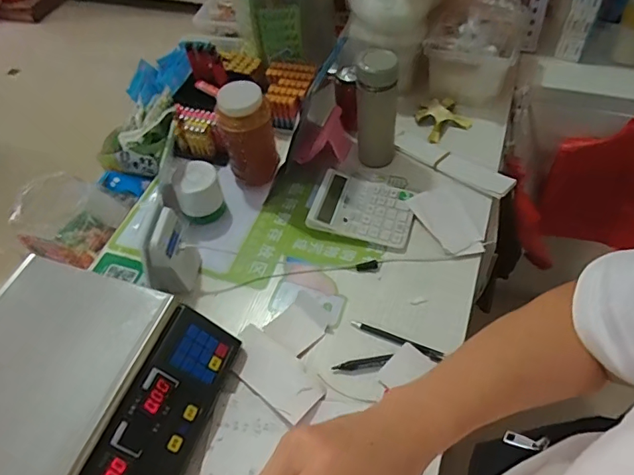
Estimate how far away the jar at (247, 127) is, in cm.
79.1
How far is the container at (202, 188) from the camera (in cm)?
80.9
